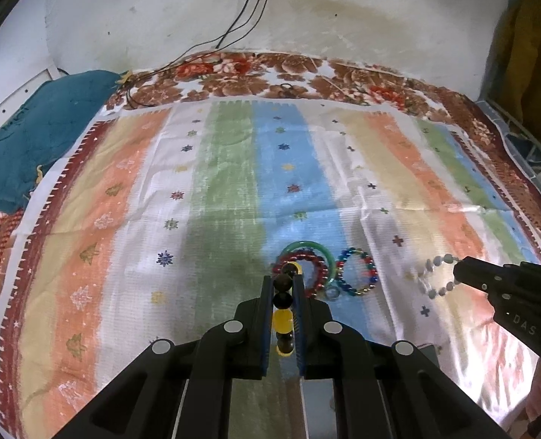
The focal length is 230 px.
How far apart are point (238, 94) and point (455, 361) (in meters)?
0.764

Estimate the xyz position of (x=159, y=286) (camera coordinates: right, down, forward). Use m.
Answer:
(-0.136, 0.080, 0.251)

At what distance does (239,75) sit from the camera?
66.9 centimetres

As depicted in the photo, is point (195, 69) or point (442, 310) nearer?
point (442, 310)

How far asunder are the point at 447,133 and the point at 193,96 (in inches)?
33.66

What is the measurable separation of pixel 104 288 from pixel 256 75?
740mm

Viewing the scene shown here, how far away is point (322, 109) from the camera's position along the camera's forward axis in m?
0.568

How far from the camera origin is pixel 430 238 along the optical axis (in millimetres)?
316

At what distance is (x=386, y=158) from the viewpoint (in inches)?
17.73

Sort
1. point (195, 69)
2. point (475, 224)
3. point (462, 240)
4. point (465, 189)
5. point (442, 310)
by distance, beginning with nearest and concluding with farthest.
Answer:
point (442, 310) < point (462, 240) < point (475, 224) < point (465, 189) < point (195, 69)

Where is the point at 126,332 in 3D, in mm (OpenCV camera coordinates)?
(-168, 128, 207)

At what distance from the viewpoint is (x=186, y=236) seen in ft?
0.996

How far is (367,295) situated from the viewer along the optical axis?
0.856ft

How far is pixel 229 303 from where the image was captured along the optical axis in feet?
0.819

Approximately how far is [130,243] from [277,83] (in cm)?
62.9

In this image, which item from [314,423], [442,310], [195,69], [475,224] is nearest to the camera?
[314,423]

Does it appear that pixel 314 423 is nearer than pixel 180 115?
Yes

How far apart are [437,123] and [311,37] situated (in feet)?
1.869

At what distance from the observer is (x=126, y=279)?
250mm

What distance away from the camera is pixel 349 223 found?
1.079ft

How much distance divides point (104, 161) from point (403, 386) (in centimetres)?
56.3

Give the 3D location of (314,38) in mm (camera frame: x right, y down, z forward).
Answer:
(152, -685, 664)

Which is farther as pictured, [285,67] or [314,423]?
[285,67]
